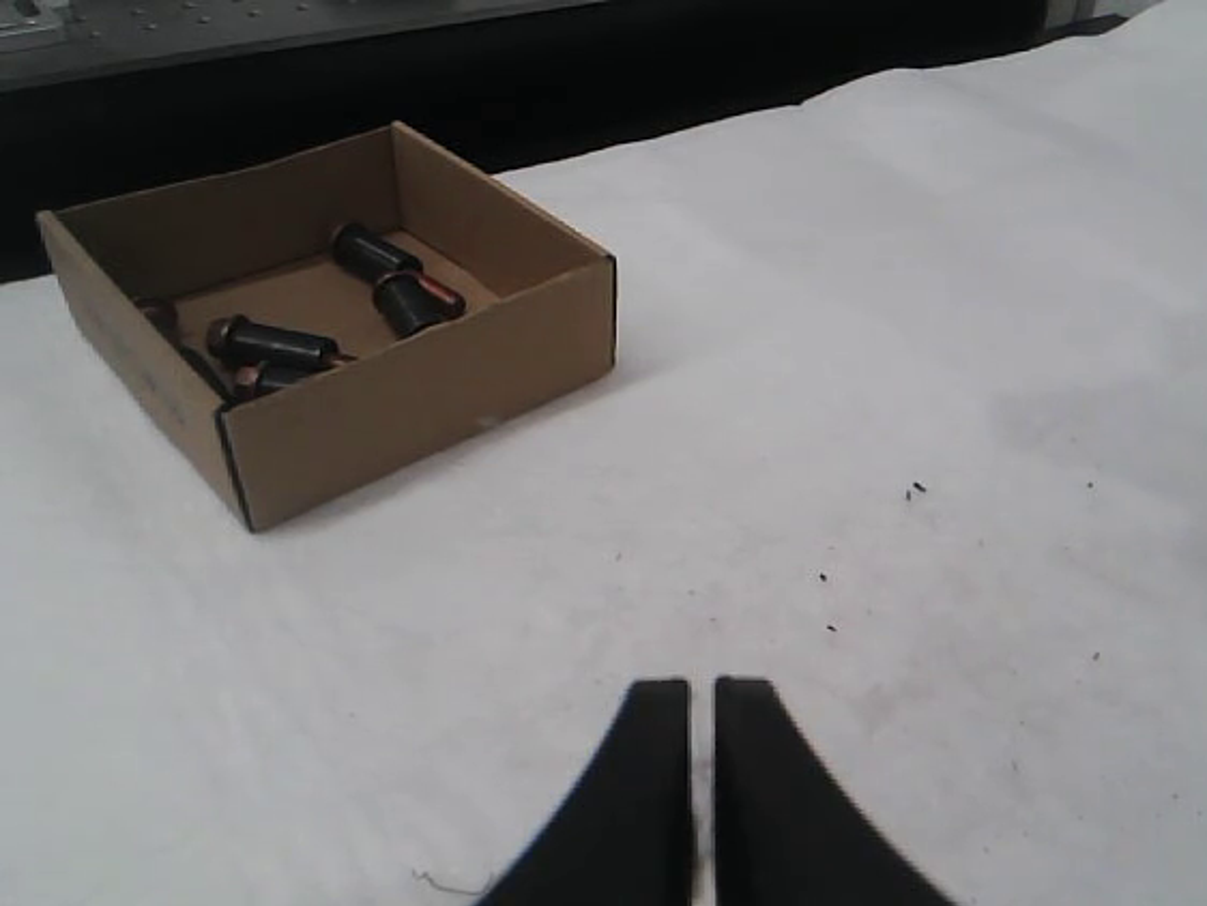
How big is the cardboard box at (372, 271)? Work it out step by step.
Actual span ≈ 15.6 cm
Edges: (125, 383), (526, 202)
Span in the image = √((526 - 125)² + (383 - 202)²) = 440 px
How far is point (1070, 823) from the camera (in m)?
0.271
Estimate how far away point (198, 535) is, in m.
0.331
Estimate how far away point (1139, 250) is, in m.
0.517
